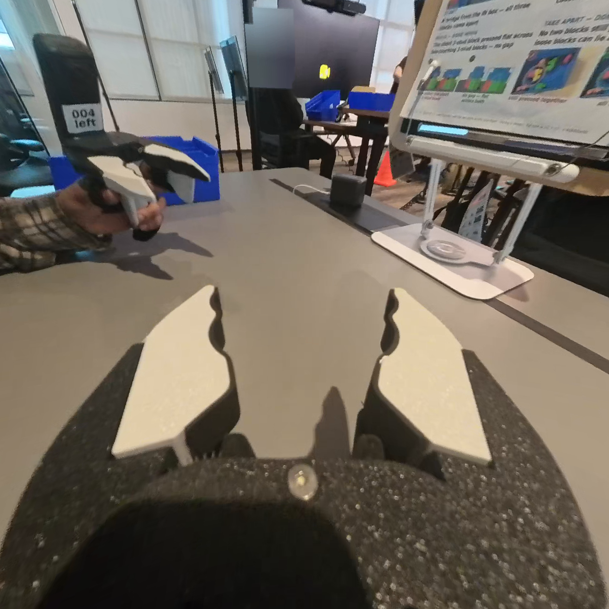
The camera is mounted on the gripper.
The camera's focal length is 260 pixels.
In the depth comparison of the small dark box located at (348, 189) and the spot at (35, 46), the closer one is the spot at (35, 46).
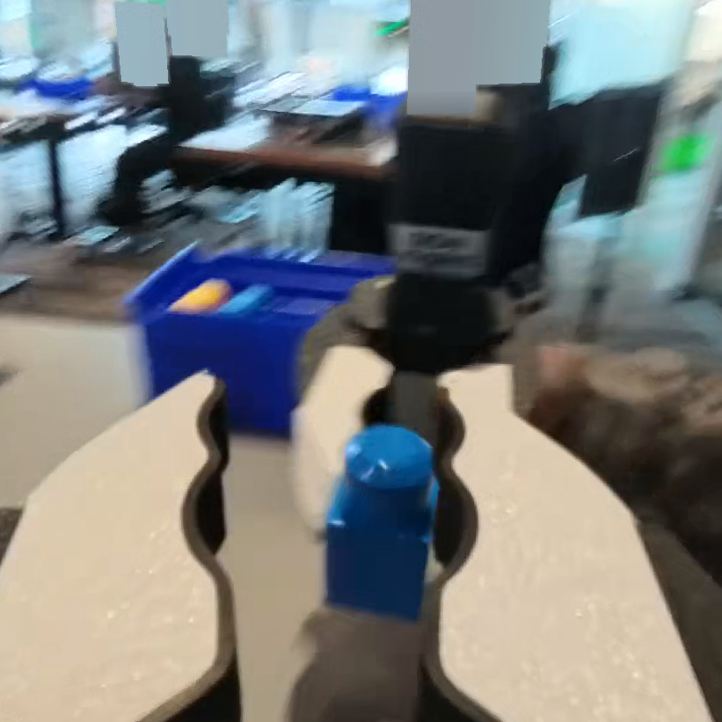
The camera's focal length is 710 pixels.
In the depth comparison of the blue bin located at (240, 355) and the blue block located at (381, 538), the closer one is the blue block.
